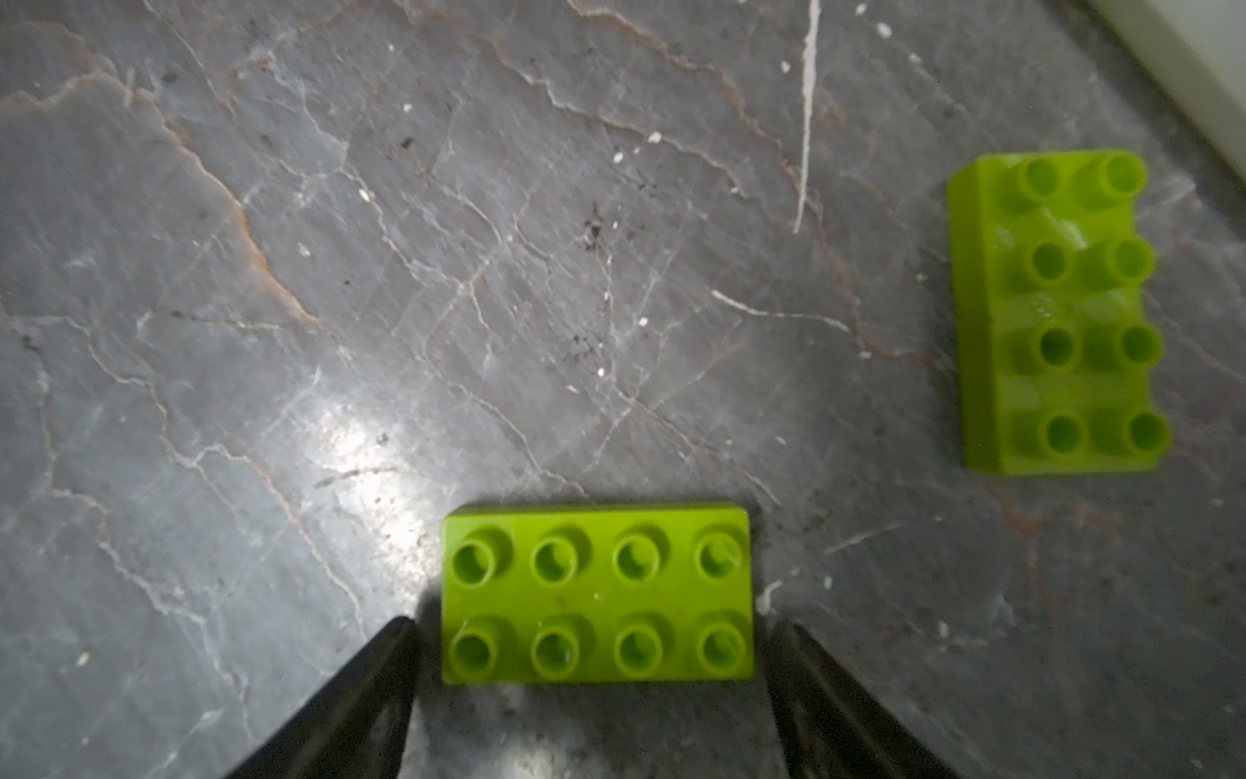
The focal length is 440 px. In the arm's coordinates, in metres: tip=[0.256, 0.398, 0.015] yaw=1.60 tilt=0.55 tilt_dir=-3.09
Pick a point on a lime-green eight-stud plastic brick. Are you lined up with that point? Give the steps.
Lime-green eight-stud plastic brick: pixel (1053, 263)
Where the gripper would land: (593, 638)
Offset right in the image ≈ 0.094 m
Offset up in the image ≈ 0.073 m
Image right, in the arm's axes = (cos(yaw), sin(yaw)) = (cos(1.60), sin(1.60)) = (-0.029, 1.000)
Image up, in the arm's axes = (-sin(yaw), cos(yaw)) = (-1.000, -0.029)
Move = offset right × image right + offset up × image up = 0.094 × (-0.029, 1.000) + 0.073 × (-1.000, -0.029) = (-0.076, 0.092) m
New position = tip + move = (0.256, 0.398) + (-0.076, 0.092) = (0.180, 0.490) m
Distance to move = √((-0.076)² + 0.092²) = 0.119 m
Lined up (within 0.02 m)? 0.119 ≥ 0.02, so no
